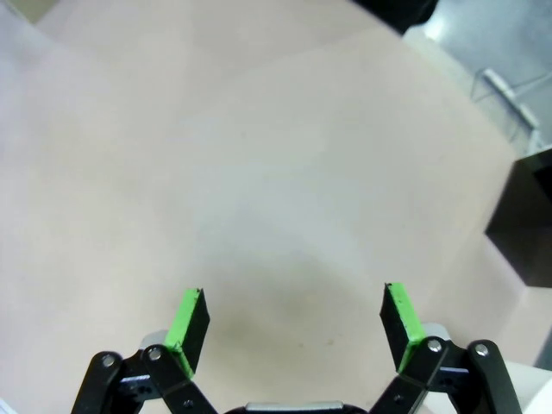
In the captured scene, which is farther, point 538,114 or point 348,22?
point 538,114

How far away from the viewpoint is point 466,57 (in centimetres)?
143.8

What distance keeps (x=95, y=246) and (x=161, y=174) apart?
3.44 inches

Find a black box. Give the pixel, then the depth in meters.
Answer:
(526, 224), 0.235 meters

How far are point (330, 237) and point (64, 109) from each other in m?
0.286

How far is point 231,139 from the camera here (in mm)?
268

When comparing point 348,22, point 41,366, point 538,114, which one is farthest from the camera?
point 538,114

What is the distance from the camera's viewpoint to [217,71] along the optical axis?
272mm

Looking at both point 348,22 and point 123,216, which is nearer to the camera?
point 123,216

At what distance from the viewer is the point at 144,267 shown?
248 mm

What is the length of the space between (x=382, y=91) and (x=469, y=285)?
0.223 m

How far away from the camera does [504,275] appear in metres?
0.293

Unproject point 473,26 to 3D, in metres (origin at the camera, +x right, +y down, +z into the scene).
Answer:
(1.263, -1.191, 1.457)

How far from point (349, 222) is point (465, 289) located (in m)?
0.153

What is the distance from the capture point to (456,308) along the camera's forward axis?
281 mm

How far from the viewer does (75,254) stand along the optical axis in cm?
24.0

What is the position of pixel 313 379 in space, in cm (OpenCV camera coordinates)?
(3.4, 14.9, 25.6)

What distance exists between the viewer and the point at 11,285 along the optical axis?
0.744ft
